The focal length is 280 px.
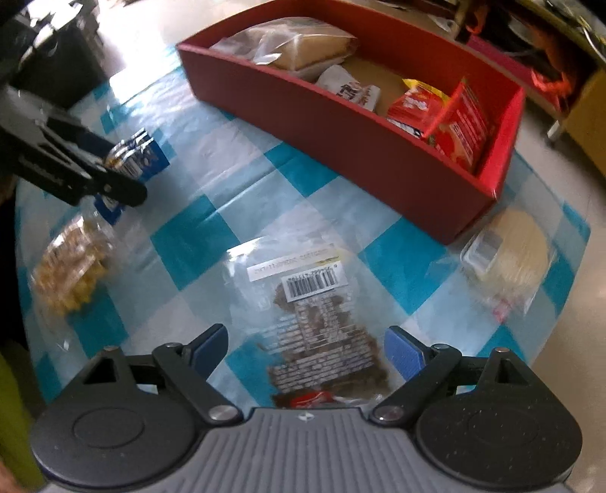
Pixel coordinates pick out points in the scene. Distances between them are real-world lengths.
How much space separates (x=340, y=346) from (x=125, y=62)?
1.675 ft

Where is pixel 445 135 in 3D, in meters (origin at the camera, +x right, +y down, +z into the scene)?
(0.104, -0.094, 0.175)

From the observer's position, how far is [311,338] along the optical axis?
0.170m

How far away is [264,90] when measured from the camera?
173 millimetres

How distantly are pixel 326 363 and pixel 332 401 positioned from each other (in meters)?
0.025

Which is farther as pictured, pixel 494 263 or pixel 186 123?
pixel 186 123

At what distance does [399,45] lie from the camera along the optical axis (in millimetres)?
225

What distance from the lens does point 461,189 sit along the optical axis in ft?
0.443

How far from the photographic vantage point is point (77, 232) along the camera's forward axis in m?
0.176

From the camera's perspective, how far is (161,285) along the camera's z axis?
0.600 feet

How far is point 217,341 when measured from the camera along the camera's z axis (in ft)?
0.378

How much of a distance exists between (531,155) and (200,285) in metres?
0.362

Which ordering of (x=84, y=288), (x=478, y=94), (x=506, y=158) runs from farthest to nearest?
1. (x=478, y=94)
2. (x=84, y=288)
3. (x=506, y=158)

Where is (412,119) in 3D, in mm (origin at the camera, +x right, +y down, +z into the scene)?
(88, -119, 200)

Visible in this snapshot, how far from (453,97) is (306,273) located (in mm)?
191

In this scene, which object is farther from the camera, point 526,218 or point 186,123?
point 186,123

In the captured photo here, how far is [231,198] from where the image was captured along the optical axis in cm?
20.2

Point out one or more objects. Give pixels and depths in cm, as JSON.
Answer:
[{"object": "round pale packet", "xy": [511, 254], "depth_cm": 14.2}]
